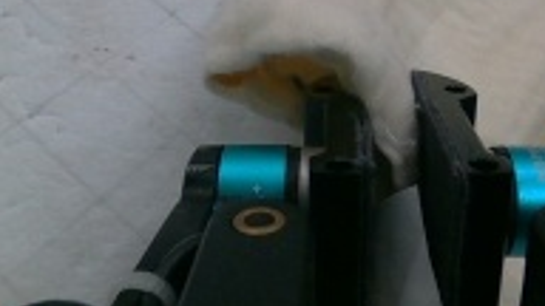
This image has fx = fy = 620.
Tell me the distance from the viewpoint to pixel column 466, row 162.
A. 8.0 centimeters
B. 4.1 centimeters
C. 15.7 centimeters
A
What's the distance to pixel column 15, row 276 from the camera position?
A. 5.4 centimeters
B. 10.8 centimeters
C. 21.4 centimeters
B
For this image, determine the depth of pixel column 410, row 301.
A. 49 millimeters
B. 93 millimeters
B
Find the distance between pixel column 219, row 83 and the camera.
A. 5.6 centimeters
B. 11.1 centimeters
B
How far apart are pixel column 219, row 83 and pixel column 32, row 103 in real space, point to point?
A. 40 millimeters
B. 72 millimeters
A
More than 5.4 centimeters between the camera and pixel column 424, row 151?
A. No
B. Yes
B
